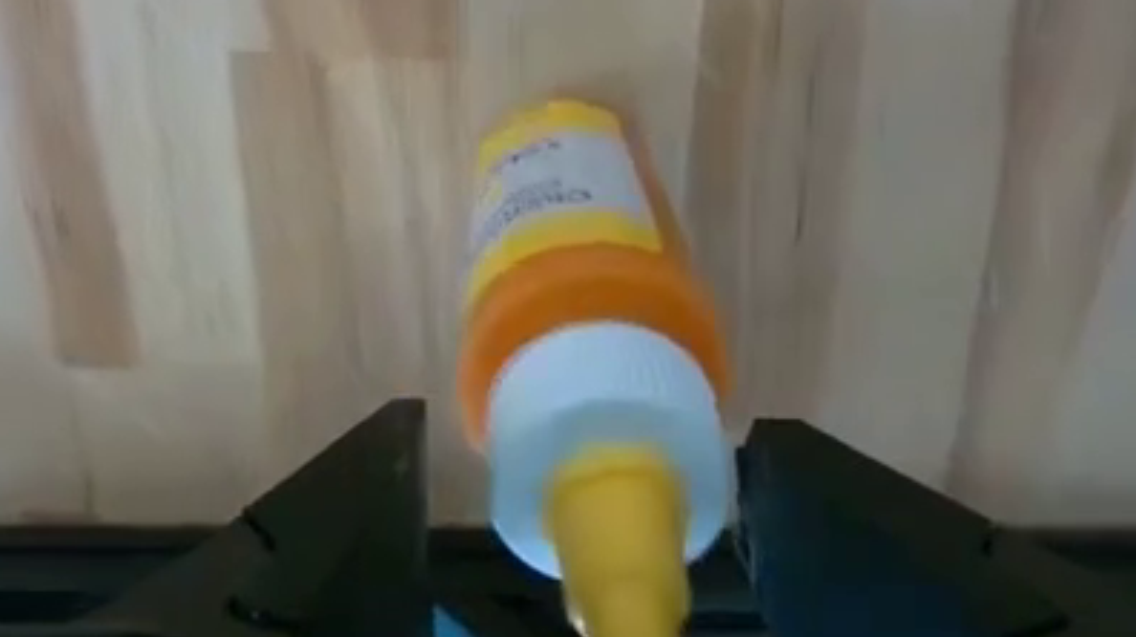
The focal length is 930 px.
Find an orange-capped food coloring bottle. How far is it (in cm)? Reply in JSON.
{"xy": [595, 377], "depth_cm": 9.9}
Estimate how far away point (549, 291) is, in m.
0.111
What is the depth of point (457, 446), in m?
0.214
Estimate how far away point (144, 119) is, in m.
0.178
